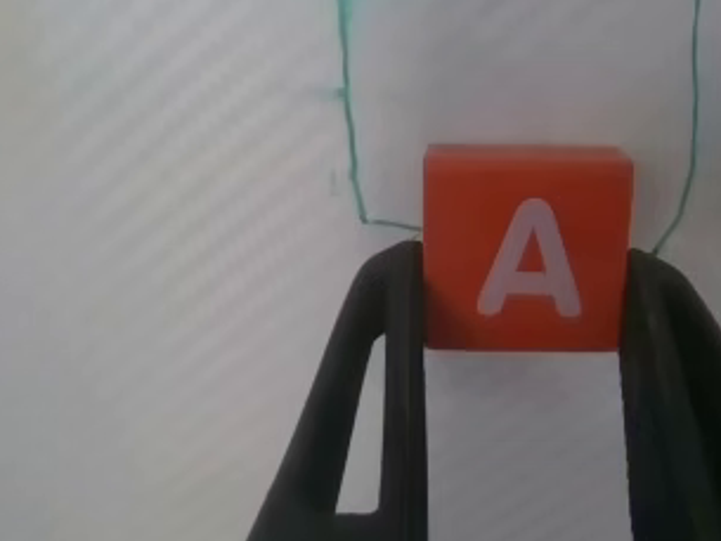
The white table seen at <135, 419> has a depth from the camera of 0.152 meters.
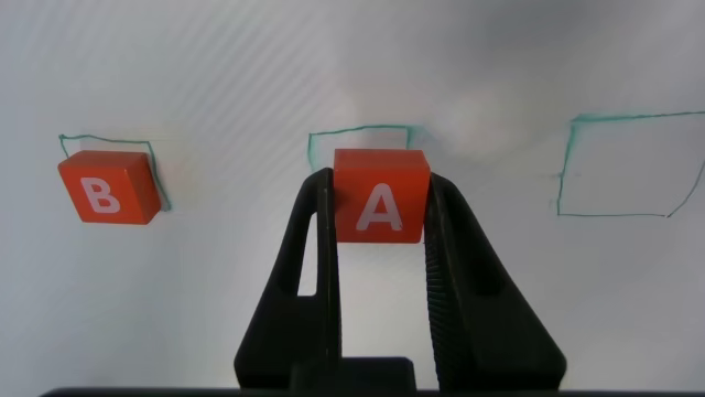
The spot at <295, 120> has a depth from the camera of 0.146 meters.
